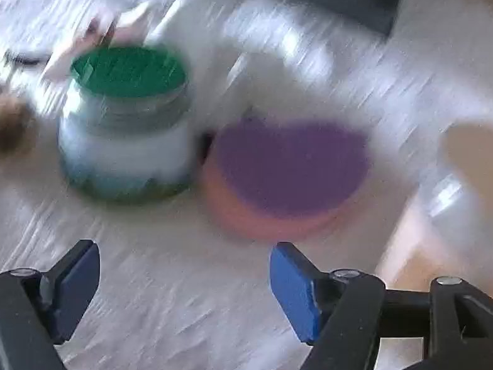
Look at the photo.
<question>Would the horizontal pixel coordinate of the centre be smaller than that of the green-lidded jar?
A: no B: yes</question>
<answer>A</answer>
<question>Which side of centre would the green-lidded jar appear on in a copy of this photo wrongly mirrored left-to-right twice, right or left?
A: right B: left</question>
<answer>B</answer>
